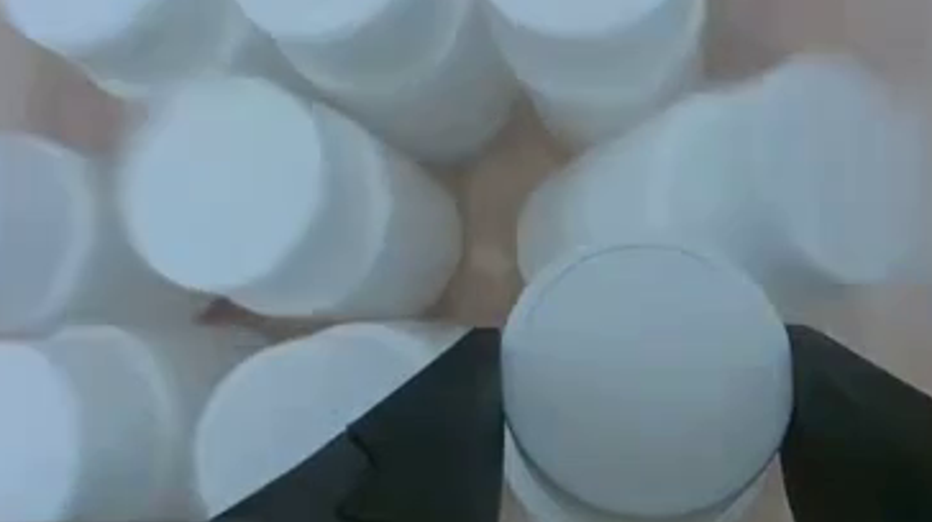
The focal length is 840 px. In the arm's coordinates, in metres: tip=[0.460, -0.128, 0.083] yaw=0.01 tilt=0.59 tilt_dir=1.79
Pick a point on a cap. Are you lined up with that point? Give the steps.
Cap: pixel (523, 423)
Spot straight below the gripper: (639, 359)
Offset right in the image ~ -0.012 m
Offset up in the image ~ -0.008 m
Image right, in the arm's axes = (cos(yaw), sin(yaw)) = (cos(0.01), sin(0.01)) = (1.000, 0.010)
Image up, in the arm's axes = (-sin(yaw), cos(yaw)) = (-0.010, 1.000)
Move = offset right * image right + offset up * image up = -0.012 * (1.000, 0.010) + (-0.008) * (-0.010, 1.000) = (-0.012, -0.008) m
Goal = tip + move = (0.460, -0.128) + (-0.012, -0.008) = (0.448, -0.136) m
Length of the move = sqrt((-0.012)**2 + (-0.008)**2) = 0.014 m
Lined up (within 0.02 m)? 0.014 < 0.02, so yes
